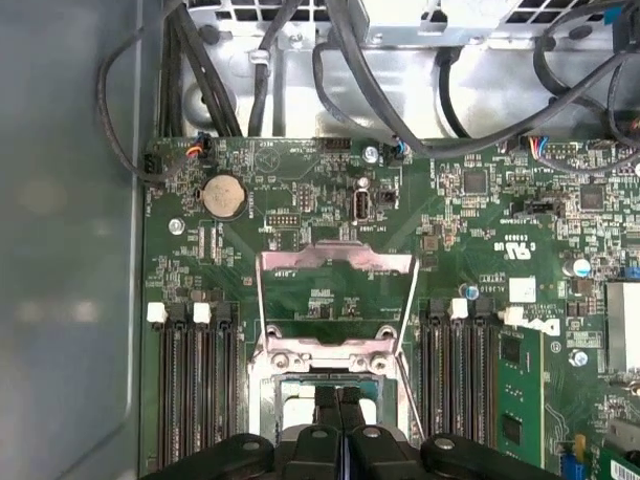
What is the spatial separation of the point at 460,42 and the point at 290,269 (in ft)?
0.377

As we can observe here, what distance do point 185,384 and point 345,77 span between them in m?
0.175

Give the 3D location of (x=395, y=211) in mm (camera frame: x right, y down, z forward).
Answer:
(37, -14, 204)

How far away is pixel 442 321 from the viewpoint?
0.193m

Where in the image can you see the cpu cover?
(336,261)

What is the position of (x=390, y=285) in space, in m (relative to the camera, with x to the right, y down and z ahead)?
(0.034, 0.022, 0.201)

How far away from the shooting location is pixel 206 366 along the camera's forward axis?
194mm

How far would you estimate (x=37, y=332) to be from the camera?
126mm

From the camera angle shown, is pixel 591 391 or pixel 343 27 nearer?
pixel 343 27

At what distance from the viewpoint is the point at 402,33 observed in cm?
12.9

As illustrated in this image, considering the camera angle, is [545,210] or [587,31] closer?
[545,210]

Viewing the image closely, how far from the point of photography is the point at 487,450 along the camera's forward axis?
10.4cm

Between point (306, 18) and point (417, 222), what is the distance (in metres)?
0.118

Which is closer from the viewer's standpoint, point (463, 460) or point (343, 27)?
point (463, 460)

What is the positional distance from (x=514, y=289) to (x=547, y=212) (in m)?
0.040

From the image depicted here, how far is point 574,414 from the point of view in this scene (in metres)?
0.200

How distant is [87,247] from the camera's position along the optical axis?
15.5cm

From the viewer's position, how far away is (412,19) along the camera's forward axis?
4.93 inches
